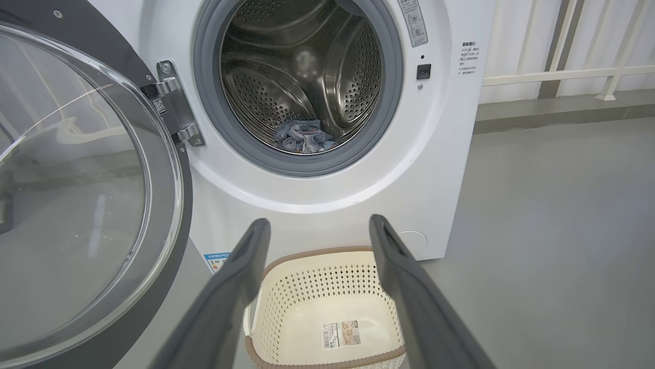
viewer distance to the point at <557, 128> (centimeters): 111
farther from camera (the point at <501, 158> vs the point at <483, 244>): point at <501, 158>
larger camera distance the point at <277, 127> or the point at <346, 209>: point at <277, 127>
depth reading for the point at <362, 169> (centimeters): 47
the point at <560, 345> camera depth (centimeters): 42
